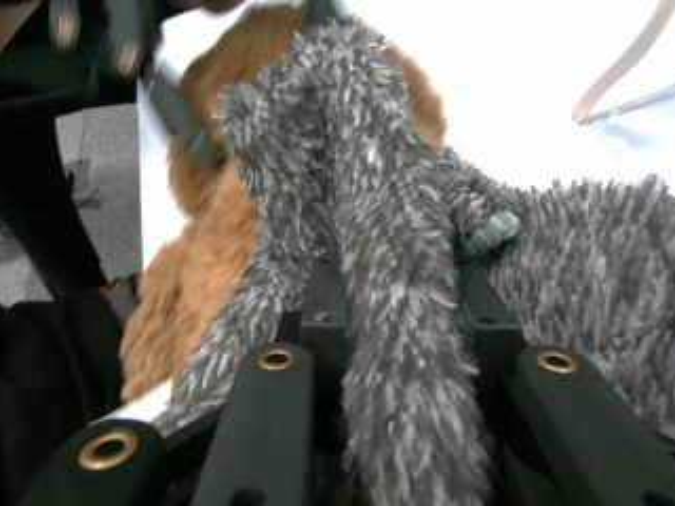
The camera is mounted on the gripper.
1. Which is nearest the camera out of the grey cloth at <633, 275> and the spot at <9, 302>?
The grey cloth at <633, 275> is nearer the lens.
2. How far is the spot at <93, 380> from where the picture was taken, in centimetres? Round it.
The camera is 32 cm from the spot at <93, 380>.
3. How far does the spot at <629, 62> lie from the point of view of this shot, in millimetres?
It's 254 mm away.
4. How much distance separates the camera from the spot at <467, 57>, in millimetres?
About 367 mm from the camera.
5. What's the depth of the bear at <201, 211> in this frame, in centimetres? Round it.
17 cm, roughly.
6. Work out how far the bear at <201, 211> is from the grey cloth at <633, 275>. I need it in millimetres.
approx 139 mm
